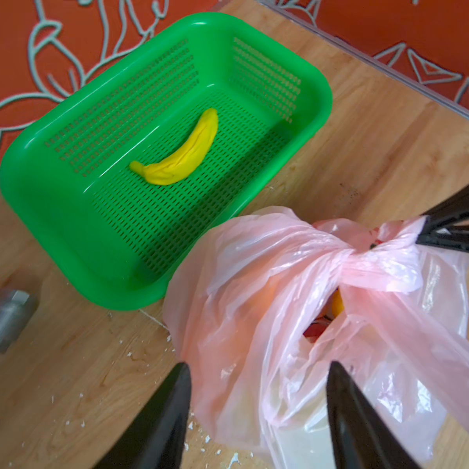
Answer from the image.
(1) How far forward of the tool tip is the bunched pink knot located at (362,256), along the tool axis? A rough figure will do.
Solution: 8 centimeters.
(2) How far to the left or right of where the gripper is pointing is the bunched pink knot located at (362,256)? A rough figure will do.
Solution: About 7 centimeters to the right.
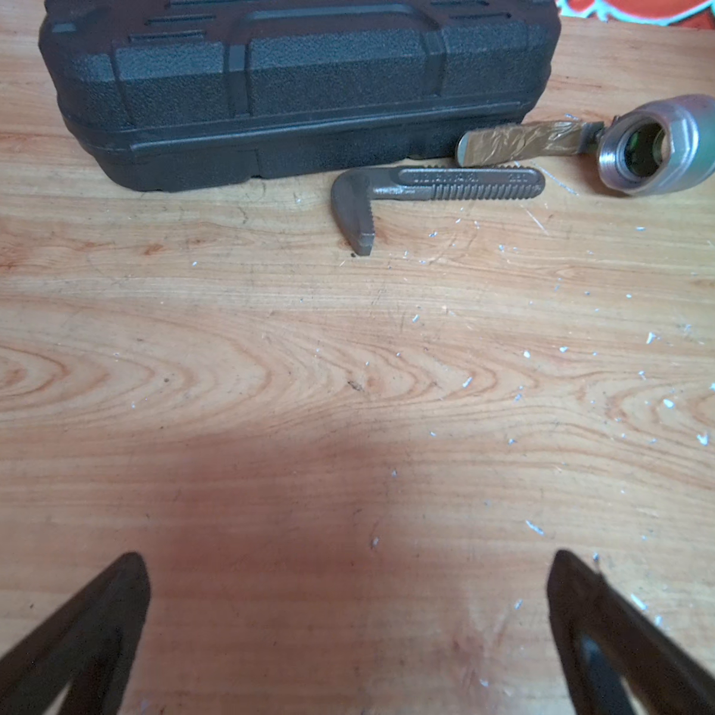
(3) How far forward of the tool tip is the black case located at (295,81), along the tool axis? A rough figure will do.
Solution: 15 centimeters.
(4) How far to the left or right of where the gripper is pointing is the black case located at (295,81)? A rough figure will do.
Solution: About 2 centimeters to the left.
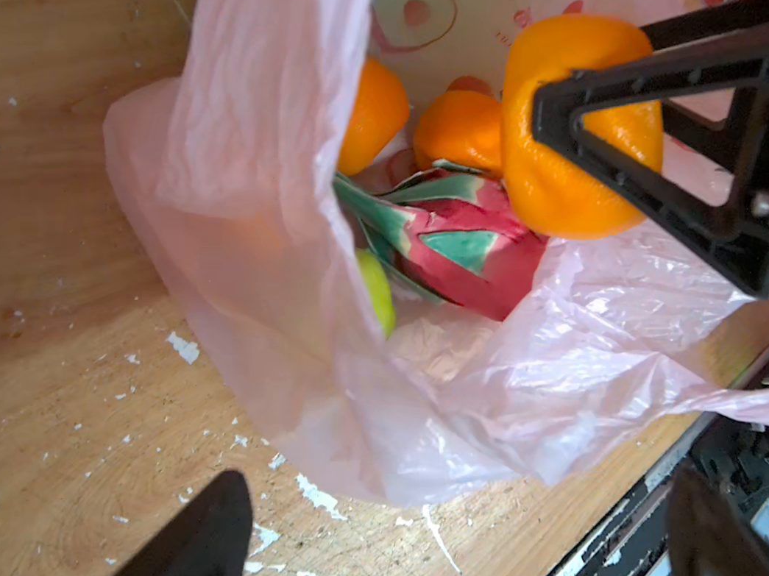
(5) How far forward of the tool tip is the orange located at (571,186), along the tool axis? A rough figure will do.
Solution: 11 centimeters.
(6) How far to the left or right of where the gripper is pointing is the orange located at (571,186)? A rough figure will do.
Solution: About 5 centimeters to the right.
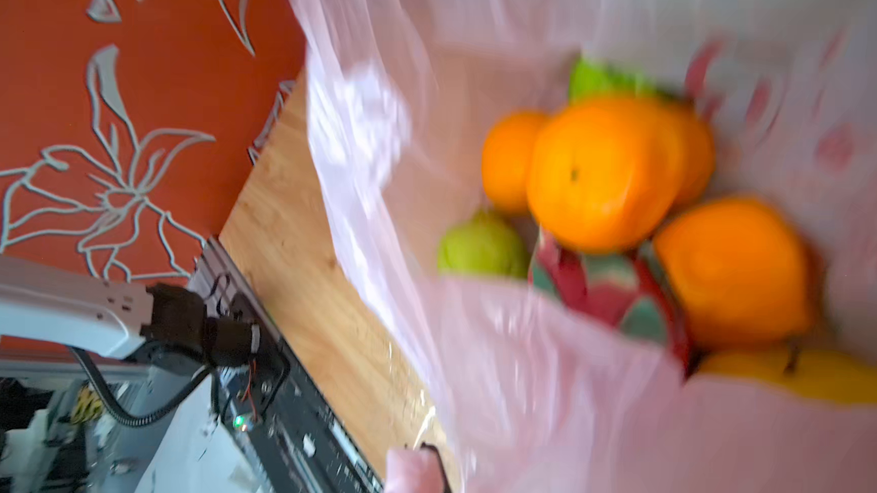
(7) How far forward of the tool tip is the pink-green dragon fruit located at (601,286), along the tool axis? A rough figure will do.
Solution: 9 centimeters.
(8) How far to the left or right of where the gripper is pointing is the pink-green dragon fruit located at (601,286)? A rough figure will do.
Solution: About 9 centimeters to the right.
